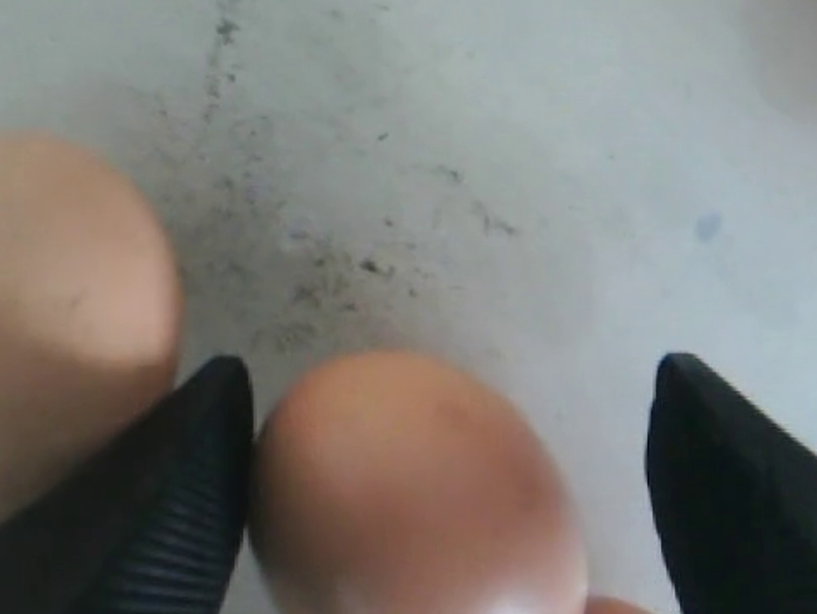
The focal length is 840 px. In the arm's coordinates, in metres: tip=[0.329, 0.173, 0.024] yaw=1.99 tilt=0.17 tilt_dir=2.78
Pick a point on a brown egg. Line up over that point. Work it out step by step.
Brown egg: at (415, 513)
Spot straight below the gripper: (455, 416)
Error right in the picture ≈ -0.007 m
Error up in the picture ≈ 0.002 m
Picture right, in the arm's axes = (cos(yaw), sin(yaw)) = (cos(1.99), sin(1.99)) = (-0.407, 0.913)
Picture up, in the arm's axes = (-sin(yaw), cos(yaw)) = (-0.913, -0.407)
Move = error right × picture right + error up × picture up = -0.007 × (-0.407, 0.913) + 0.002 × (-0.913, -0.407) = (0.001, -0.007) m
Target = tip + move = (0.329, 0.173) + (0.001, -0.007) = (0.330, 0.166) m
Length of the move = √(0.001² + (-0.007)²) = 0.007 m
Already lined up (within 0.02 m)? 0.007 < 0.02, so yes
